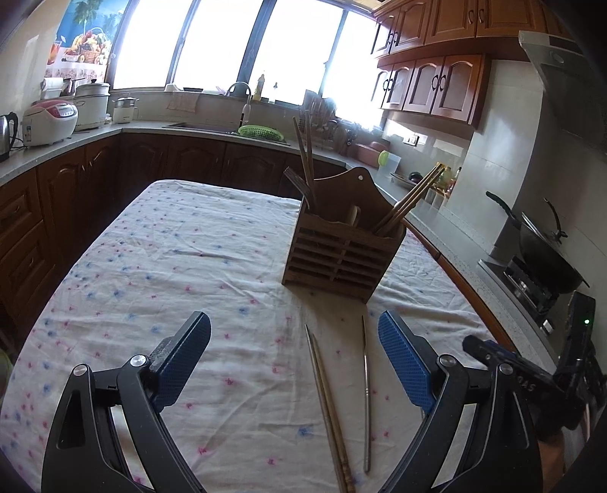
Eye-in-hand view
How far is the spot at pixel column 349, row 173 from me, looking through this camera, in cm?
32.0 centimeters
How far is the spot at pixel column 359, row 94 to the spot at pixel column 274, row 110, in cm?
81.2 centimeters
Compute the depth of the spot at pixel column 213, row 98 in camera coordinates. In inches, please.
56.8 inches
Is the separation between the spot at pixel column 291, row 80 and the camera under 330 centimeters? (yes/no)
Yes
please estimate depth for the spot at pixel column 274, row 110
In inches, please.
61.7 inches
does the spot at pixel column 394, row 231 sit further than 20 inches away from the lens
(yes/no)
No
